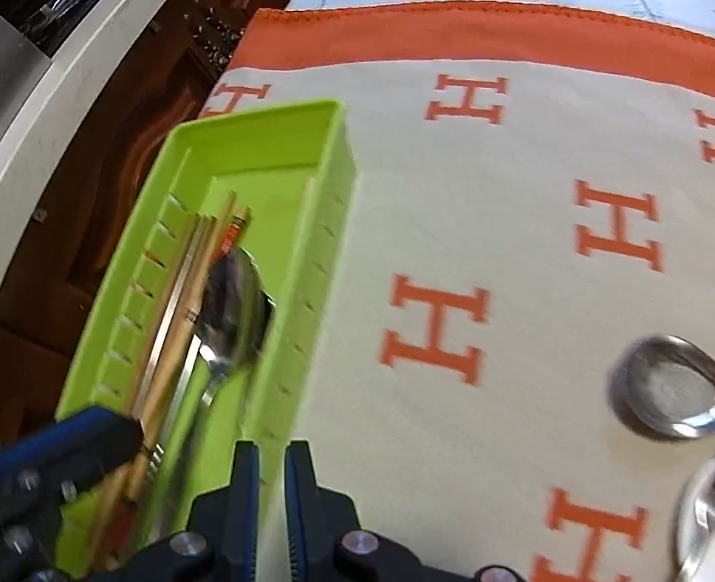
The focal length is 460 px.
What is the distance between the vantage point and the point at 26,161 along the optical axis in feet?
0.833

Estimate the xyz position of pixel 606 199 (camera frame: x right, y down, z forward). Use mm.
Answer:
(131, -49, 206)

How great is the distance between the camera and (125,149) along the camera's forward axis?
371mm

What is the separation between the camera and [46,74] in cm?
30.4

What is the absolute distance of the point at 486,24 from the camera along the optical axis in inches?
11.24

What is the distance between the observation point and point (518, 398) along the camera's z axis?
18.0 cm

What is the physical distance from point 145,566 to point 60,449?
0.241 ft

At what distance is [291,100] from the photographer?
0.306 metres

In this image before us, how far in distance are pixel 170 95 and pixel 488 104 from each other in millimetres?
332

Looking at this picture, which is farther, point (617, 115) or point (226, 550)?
point (617, 115)

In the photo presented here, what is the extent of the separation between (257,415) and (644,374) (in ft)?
0.534

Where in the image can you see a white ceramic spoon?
(711,560)

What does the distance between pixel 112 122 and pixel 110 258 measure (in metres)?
0.128

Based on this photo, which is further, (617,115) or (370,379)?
(617,115)

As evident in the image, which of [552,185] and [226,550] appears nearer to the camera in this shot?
[226,550]

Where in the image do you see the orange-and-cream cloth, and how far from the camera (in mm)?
[527,197], 219 mm

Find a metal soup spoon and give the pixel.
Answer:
(674,390)

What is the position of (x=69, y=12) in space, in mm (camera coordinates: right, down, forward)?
(-319, -351, 384)

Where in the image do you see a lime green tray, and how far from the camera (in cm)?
(268,116), 24.0 cm

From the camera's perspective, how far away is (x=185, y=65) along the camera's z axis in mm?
430

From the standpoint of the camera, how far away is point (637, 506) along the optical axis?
14.4cm
